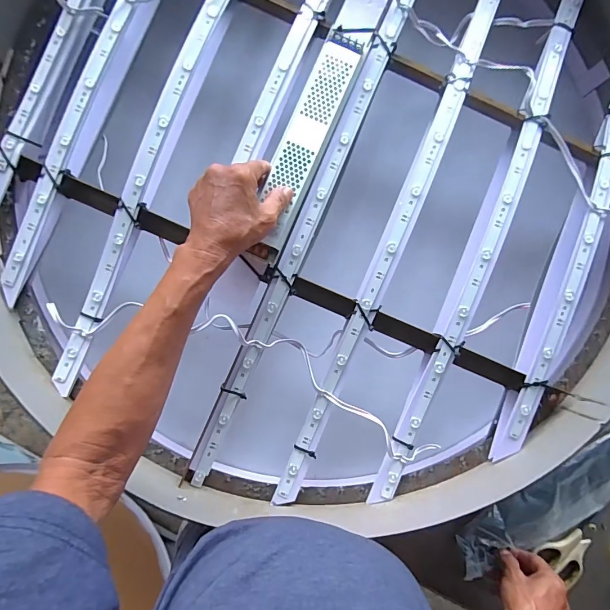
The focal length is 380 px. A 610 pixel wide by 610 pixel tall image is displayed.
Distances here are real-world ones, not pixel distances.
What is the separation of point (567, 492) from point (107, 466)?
629mm

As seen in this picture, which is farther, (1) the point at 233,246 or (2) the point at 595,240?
(2) the point at 595,240

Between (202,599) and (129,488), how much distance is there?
152mm

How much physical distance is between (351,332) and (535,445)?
270 mm

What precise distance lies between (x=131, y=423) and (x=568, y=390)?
1.779 ft

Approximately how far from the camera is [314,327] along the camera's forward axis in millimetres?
510

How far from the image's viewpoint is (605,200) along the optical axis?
1.575ft

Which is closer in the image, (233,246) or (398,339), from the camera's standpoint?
(233,246)

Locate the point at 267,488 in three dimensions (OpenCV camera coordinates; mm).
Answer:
(-50, 239, 490)

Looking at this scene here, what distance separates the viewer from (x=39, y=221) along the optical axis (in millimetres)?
471

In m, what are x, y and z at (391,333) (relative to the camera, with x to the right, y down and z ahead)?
(0.113, 0.038, 0.488)

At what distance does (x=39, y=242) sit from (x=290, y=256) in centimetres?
32.0

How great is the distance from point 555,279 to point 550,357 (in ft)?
0.339

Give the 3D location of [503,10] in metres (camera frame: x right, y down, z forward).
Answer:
(0.296, -0.439, 0.561)

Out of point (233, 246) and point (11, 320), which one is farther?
point (11, 320)

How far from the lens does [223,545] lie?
371 millimetres

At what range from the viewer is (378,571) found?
1.091ft

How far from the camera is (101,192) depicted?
506 millimetres

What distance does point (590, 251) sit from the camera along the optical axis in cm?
47.2

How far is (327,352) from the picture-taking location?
1.685 feet

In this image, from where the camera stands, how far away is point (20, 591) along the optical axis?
0.194 metres
